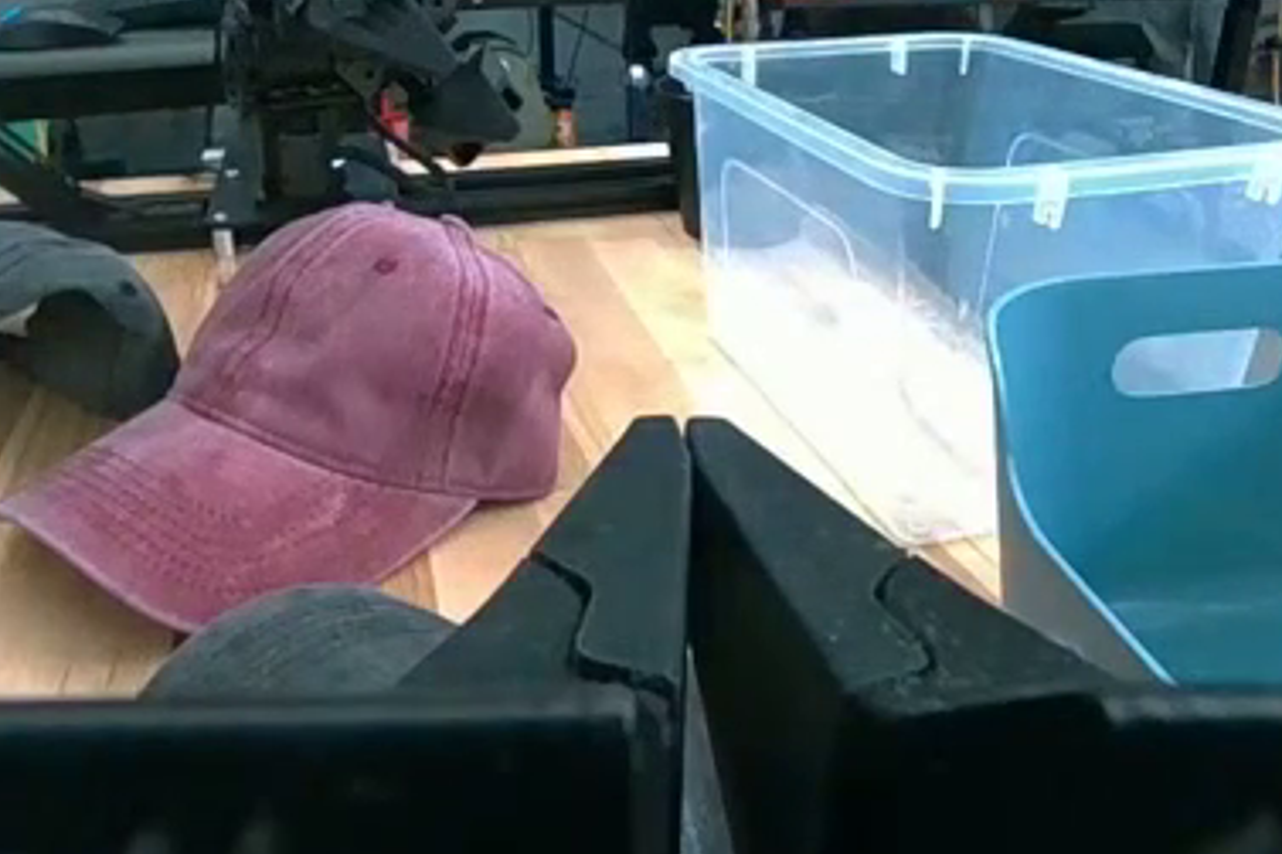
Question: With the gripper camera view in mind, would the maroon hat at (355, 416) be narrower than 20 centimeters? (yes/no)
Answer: yes

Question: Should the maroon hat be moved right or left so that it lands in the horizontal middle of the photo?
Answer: right

